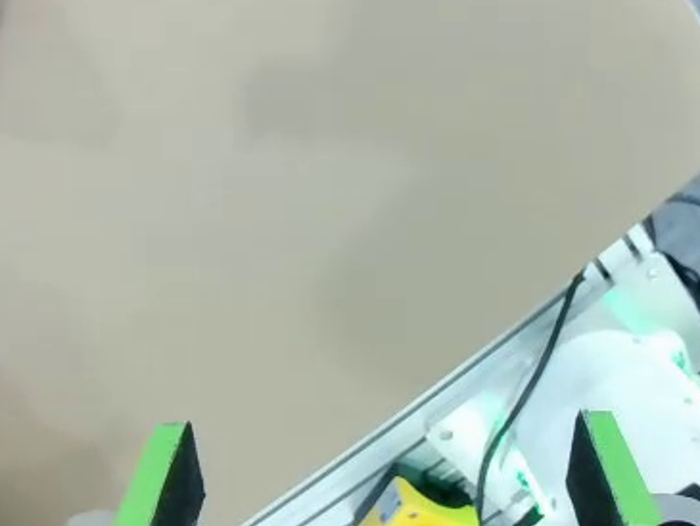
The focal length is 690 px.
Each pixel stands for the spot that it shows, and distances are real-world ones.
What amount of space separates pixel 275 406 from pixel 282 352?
35mm

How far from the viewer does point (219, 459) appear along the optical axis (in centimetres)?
39.7

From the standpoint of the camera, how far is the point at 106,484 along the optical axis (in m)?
0.399

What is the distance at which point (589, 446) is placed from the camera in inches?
4.89

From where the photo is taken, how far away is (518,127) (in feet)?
1.113

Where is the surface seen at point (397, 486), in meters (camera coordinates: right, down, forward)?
(0.038, 0.181, 0.547)

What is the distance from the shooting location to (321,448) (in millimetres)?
400

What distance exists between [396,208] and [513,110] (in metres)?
0.076

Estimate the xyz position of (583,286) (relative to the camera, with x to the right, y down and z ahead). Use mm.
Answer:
(181, 20, 525)

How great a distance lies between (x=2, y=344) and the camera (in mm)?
357

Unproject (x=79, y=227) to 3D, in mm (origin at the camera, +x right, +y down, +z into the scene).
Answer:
(-137, -17, 336)

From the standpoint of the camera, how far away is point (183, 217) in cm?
34.0

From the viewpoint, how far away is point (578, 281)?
51.6cm

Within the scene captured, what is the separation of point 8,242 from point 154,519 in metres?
0.271

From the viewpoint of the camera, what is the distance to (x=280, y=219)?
34.5 cm

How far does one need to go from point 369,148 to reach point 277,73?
0.057m

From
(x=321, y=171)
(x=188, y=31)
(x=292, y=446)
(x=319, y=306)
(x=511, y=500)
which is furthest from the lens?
(x=511, y=500)

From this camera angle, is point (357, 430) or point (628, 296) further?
point (628, 296)

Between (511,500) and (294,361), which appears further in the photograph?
(511,500)

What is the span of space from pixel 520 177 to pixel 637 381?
0.228 meters

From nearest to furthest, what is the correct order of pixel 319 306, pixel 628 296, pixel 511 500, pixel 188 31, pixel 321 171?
pixel 188 31, pixel 321 171, pixel 319 306, pixel 628 296, pixel 511 500

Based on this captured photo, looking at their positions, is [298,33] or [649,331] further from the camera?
[649,331]

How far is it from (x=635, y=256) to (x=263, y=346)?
31.8 cm
